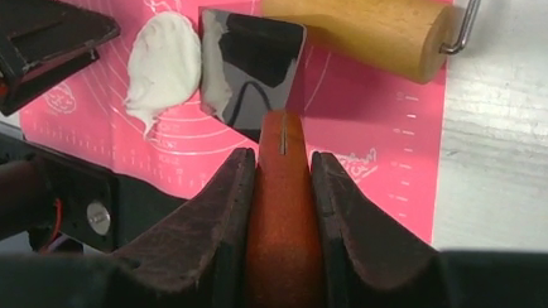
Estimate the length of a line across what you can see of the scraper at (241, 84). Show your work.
True size: about 5.9 cm
Edge pixels: (233, 128), (255, 16)
Size in pixels = sqrt((255 - 233)^2 + (128 - 16)^2) = 114 px
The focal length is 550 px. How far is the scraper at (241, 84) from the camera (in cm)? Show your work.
Distance from the camera = focal length * true size / size in pixels = 550 * 5.9 / 114 = 28.5 cm
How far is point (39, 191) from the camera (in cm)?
47.0
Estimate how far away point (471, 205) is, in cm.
28.5
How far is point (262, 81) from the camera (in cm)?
27.1
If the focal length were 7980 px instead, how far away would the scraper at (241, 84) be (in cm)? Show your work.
Distance from the camera = focal length * true size / size in pixels = 7980 * 5.9 / 114 = 413.0 cm
